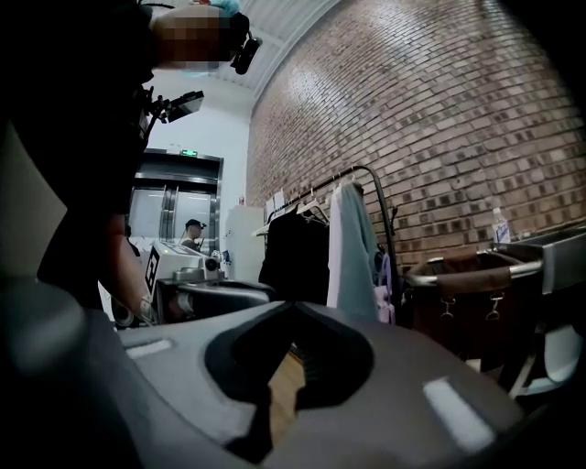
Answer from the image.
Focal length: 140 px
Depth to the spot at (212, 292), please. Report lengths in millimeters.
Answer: Depth: 112 millimeters.
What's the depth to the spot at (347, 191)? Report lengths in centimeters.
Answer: 43.8 centimeters, roughly.
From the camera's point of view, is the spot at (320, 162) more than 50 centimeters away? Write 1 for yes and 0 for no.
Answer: 1
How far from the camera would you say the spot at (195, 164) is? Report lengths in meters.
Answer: Approximately 2.390 meters.
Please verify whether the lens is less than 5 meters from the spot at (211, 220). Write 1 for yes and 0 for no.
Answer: 1
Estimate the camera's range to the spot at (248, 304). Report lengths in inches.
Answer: I'd say 4.3 inches.
